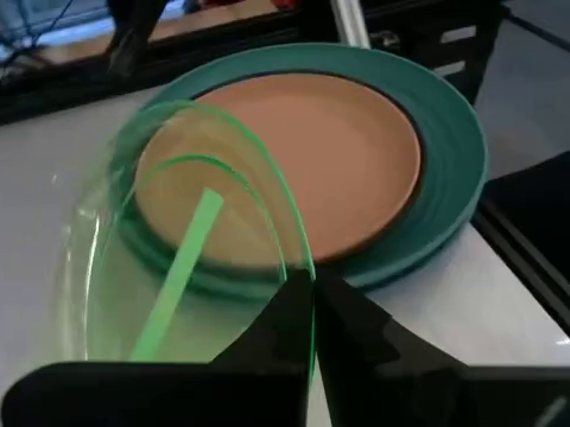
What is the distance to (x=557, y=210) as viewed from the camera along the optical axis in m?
0.510

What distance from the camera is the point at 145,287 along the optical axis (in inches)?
9.43

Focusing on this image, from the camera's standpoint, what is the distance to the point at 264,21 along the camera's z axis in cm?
43.6

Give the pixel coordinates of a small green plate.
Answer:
(187, 273)

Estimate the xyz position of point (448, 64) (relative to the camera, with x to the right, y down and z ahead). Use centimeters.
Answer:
(20.3, -18.6, 48.5)

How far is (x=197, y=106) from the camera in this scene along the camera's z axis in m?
0.287

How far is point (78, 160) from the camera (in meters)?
0.329

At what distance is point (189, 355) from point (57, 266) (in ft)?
0.397

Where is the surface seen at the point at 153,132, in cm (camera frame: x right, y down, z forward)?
(-9.7, -6.0, 27.9)

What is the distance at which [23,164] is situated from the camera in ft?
1.092

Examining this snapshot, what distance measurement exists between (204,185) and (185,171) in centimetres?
1.9

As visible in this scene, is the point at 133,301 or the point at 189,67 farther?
the point at 189,67

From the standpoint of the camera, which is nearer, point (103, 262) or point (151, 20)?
point (103, 262)

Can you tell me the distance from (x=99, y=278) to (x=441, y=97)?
0.265 metres

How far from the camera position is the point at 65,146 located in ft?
1.126

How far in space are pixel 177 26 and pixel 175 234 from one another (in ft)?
1.121

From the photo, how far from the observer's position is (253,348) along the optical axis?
2.43 inches

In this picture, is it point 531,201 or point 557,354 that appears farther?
point 531,201
